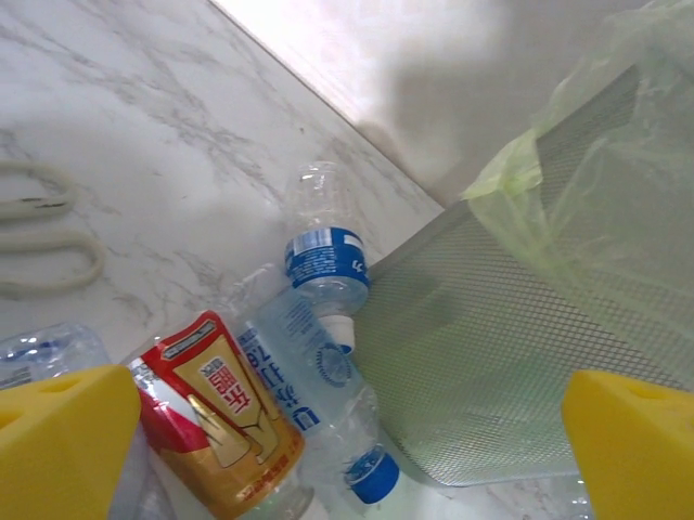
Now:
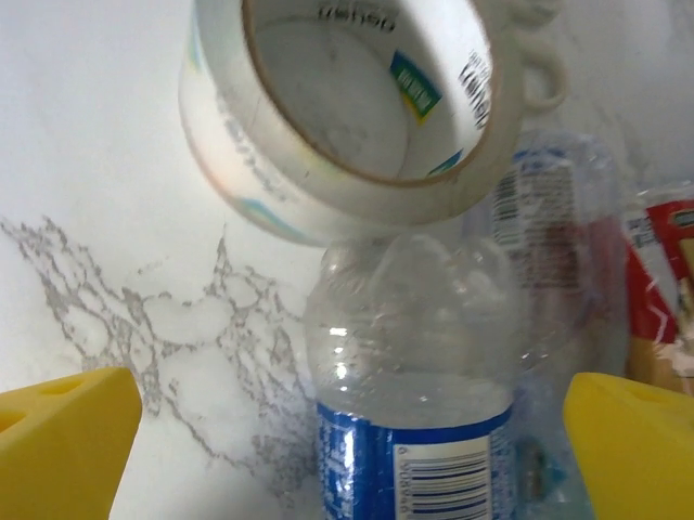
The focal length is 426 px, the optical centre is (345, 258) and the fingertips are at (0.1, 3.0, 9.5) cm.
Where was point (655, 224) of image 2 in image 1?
[152, 365]
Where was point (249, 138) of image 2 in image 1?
out of view
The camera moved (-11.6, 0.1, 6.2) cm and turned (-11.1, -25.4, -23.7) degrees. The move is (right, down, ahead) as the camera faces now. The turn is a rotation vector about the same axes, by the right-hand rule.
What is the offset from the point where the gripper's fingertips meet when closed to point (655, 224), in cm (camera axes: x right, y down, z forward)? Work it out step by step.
Same point in image 1: (152, 365)
Lens distortion: small
Without the rotation = (152, 365) rotated by (11.1, 25.4, 23.7) degrees = (343, 235)
Shift in x = 343 - 655 = -312 px
Pixels from centre = 343 - 345 = -2 px
Depth = (focal length * move right - pixels from centre * move ahead) / shift = (426 * (-11.6) - (-2) * 6.2) / (-312) = (-4941.6 - (-12.4)) / (-312) = -4929.2 / (-312) = 15.8 cm
Right of the camera ≈ 11.7 cm
Down from the camera ≈ -1.3 cm
From the fingertips = (right, down, depth) - fingertips = (11.7, -1.3, 15.8) - (0.1, 3.0, 9.5) = (11.6, -4.3, 6.3) cm
If I closed now, would that point be between the fingertips? no
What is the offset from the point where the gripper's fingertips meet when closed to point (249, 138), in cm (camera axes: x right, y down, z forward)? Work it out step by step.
Same point in image 1: out of view, so can't triangulate
Estimated depth ≈ 9.7 cm
Right of the camera = (x - centre x) * depth / focal length = (249 - 345) * 9.7 / 426 = -2.2 cm
Down from the camera = (y - centre y) * depth / focal length = (138 - 258) * 9.7 / 426 = -2.7 cm
From the fingertips = (right, down, depth) - fingertips = (-2.2, -2.7, 9.7) - (0.1, 3.0, 9.5) = (-2.3, -5.7, 0.2) cm
If I closed now, would that point be between the fingertips? no
